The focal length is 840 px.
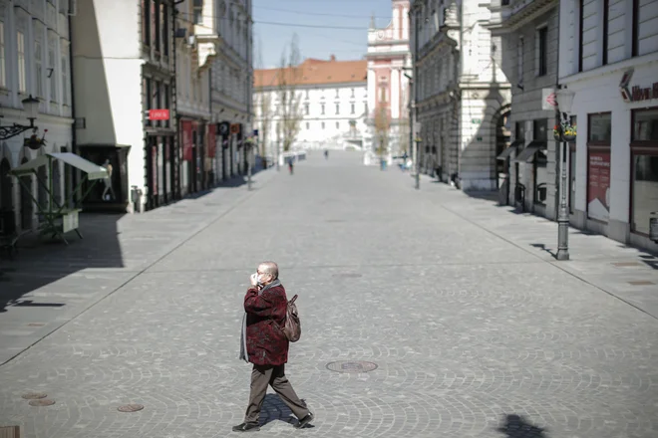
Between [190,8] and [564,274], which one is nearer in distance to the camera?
[564,274]

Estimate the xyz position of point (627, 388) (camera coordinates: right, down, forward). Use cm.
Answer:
(309, 176, 866)

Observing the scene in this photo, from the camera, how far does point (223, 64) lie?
54000 mm

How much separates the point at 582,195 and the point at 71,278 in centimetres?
1468

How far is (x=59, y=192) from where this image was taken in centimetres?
2805

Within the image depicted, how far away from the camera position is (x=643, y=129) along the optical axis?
64.3 ft

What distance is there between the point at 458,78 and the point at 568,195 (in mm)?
20909

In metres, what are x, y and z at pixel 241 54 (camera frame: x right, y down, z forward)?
(-6.58, -12.44, 63.19)

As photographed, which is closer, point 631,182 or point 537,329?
point 537,329

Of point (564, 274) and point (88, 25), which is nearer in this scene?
point (564, 274)

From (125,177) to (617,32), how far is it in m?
18.0

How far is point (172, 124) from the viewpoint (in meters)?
37.3

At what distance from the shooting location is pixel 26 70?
78.2 feet

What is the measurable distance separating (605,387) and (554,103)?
53.4ft

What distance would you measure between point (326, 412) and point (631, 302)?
7.12m

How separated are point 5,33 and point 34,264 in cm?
735

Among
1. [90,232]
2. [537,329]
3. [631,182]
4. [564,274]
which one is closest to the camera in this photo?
[537,329]

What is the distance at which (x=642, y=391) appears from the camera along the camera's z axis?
8547mm

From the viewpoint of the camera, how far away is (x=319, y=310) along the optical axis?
42.8 feet

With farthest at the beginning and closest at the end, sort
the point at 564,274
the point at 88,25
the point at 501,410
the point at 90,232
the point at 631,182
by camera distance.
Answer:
the point at 88,25 → the point at 90,232 → the point at 631,182 → the point at 564,274 → the point at 501,410

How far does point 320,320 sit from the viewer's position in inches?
484

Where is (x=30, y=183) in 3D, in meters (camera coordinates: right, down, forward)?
(-8.75, -1.04, 24.55)

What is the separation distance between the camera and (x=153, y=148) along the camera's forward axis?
107 feet
